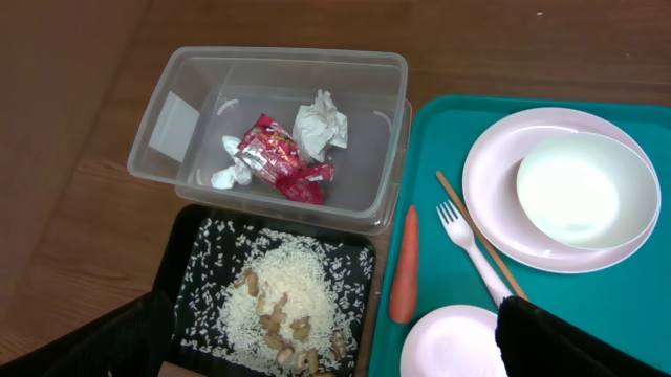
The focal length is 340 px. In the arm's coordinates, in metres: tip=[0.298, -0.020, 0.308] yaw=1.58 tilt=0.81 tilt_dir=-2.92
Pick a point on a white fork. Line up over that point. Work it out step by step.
White fork: at (469, 249)
Spot straight below the gripper: (394, 307)
Gap right in the image ≈ 0.084 m
Gap up in the image ≈ 0.060 m
Image right, in the arm's axes = (cos(yaw), sin(yaw)) = (cos(1.58), sin(1.58)) = (-0.009, 1.000)
Image up, in the arm's axes = (-sin(yaw), cos(yaw)) = (-1.000, -0.009)
Move = gap right × image right + gap up × image up = 0.084 × (-0.009, 1.000) + 0.060 × (-1.000, -0.009) = (-0.061, 0.083) m
New position = tip + move = (0.298, -0.020) + (-0.061, 0.083) = (0.237, 0.063) m
Length of the move = √((-0.061)² + 0.083²) = 0.103 m
Already lined up (within 0.02 m)? 0.103 ≥ 0.02, so no
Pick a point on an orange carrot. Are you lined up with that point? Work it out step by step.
Orange carrot: at (404, 263)
Spot straight below the gripper: (394, 307)
Gap right in the image ≈ 0.012 m
Gap up in the image ≈ 0.046 m
Image right, in the arm's axes = (cos(yaw), sin(yaw)) = (cos(1.58), sin(1.58)) = (-0.009, 1.000)
Image up, in the arm's axes = (-sin(yaw), cos(yaw)) = (-1.000, -0.009)
Move = gap right × image right + gap up × image up = 0.012 × (-0.009, 1.000) + 0.046 × (-1.000, -0.009) = (-0.046, 0.012) m
New position = tip + move = (0.298, -0.020) + (-0.046, 0.012) = (0.252, -0.008) m
Length of the move = √((-0.046)² + 0.012²) = 0.048 m
Lined up (within 0.02 m)? 0.048 ≥ 0.02, so no
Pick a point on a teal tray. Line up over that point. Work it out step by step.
Teal tray: at (432, 137)
Spot straight below the gripper: (394, 307)
Gap right in the image ≈ 0.057 m
Gap up in the image ≈ 0.203 m
Image right, in the arm's axes = (cos(yaw), sin(yaw)) = (cos(1.58), sin(1.58)) = (-0.009, 1.000)
Image up, in the arm's axes = (-sin(yaw), cos(yaw)) = (-1.000, -0.009)
Move = gap right × image right + gap up × image up = 0.057 × (-0.009, 1.000) + 0.203 × (-1.000, -0.009) = (-0.204, 0.055) m
New position = tip + move = (0.298, -0.020) + (-0.204, 0.055) = (0.094, 0.035) m
Length of the move = √((-0.204)² + 0.055²) = 0.211 m
Already lined up (within 0.02 m)? 0.211 ≥ 0.02, so no
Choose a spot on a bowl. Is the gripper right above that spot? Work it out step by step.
Bowl: at (582, 189)
Spot straight below the gripper: (394, 307)
Gap right in the image ≈ 0.209 m
Gap up in the image ≈ 0.122 m
Image right, in the arm's axes = (cos(yaw), sin(yaw)) = (cos(1.58), sin(1.58)) = (-0.009, 1.000)
Image up, in the arm's axes = (-sin(yaw), cos(yaw)) = (-1.000, -0.009)
Move = gap right × image right + gap up × image up = 0.209 × (-0.009, 1.000) + 0.122 × (-1.000, -0.009) = (-0.124, 0.208) m
New position = tip + move = (0.298, -0.020) + (-0.124, 0.208) = (0.174, 0.188) m
Length of the move = √((-0.124)² + 0.208²) = 0.242 m
Lined up (within 0.02 m)? 0.242 ≥ 0.02, so no
